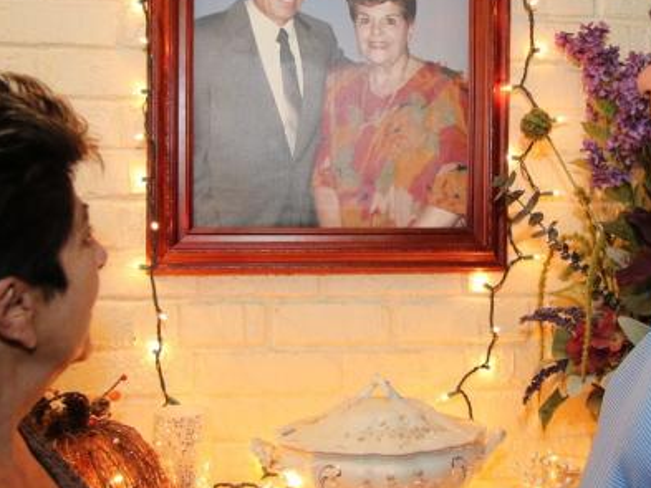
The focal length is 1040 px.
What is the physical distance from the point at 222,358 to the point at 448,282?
0.45 meters

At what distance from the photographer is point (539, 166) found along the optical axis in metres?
2.02

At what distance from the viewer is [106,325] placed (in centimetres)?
190

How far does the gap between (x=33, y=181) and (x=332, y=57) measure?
92cm

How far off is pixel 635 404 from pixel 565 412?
102 centimetres

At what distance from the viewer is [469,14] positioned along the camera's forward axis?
1.97 meters

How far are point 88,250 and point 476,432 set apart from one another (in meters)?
0.77

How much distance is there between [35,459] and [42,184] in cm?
39

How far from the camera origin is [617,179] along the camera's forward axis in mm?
1859

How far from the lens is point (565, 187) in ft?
6.65

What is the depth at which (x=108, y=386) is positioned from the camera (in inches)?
75.3

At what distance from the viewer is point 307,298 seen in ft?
6.45

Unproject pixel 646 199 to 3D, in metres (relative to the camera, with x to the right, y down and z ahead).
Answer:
(0.58, -0.08, 1.86)

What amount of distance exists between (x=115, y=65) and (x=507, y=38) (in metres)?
0.74

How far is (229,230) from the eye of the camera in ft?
6.24

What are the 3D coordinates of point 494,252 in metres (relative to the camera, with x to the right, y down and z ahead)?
(0.32, 0.02, 1.99)

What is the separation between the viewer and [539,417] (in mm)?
2029

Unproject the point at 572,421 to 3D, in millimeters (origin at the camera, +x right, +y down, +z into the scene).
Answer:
(492, 353, 2064)

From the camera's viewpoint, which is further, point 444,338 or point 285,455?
point 444,338

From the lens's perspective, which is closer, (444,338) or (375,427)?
(375,427)

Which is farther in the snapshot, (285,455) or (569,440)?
(569,440)
